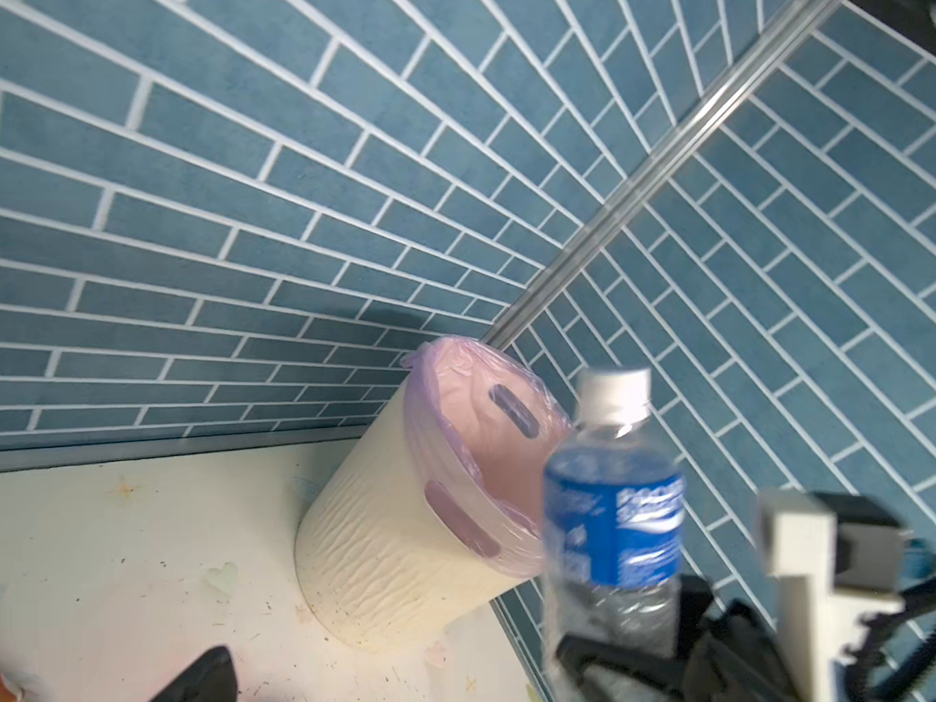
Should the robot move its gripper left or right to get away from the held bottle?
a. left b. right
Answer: a
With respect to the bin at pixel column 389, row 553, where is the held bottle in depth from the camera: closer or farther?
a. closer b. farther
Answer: a
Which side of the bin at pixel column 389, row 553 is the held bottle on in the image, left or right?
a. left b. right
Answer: b
